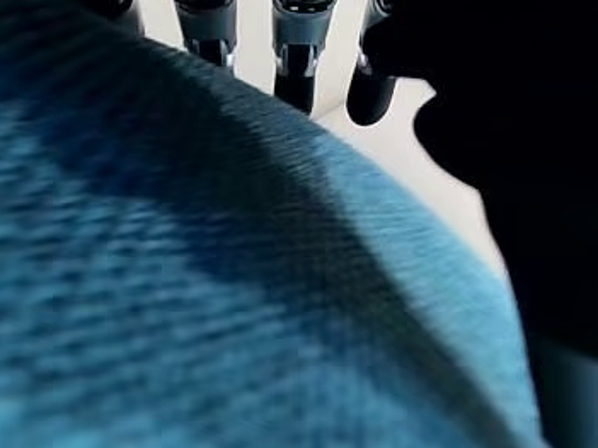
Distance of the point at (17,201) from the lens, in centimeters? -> 6.1
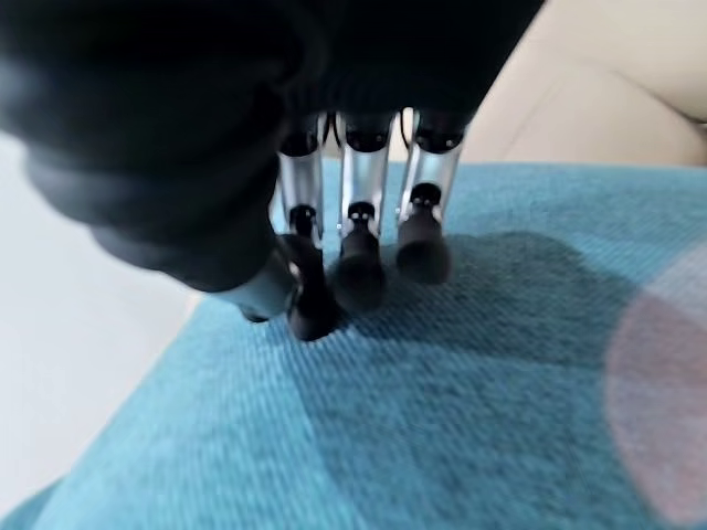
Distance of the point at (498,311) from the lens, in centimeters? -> 11.8
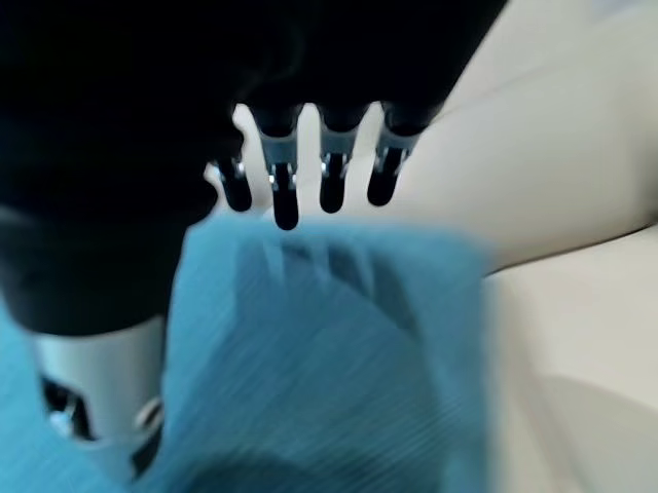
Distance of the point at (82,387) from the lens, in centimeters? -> 6.2
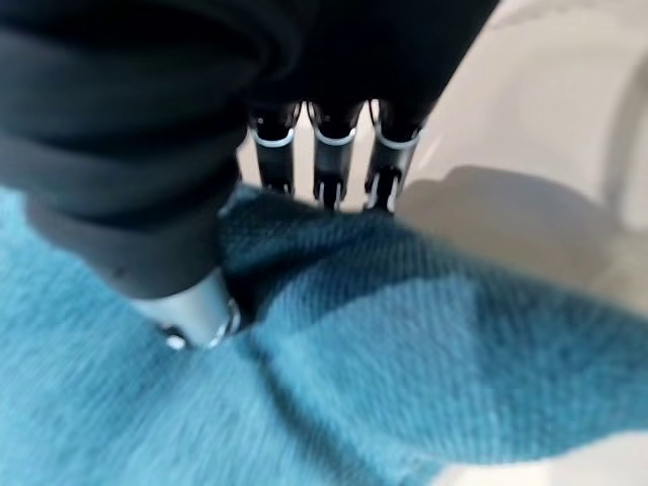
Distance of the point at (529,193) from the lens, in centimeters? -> 19.6
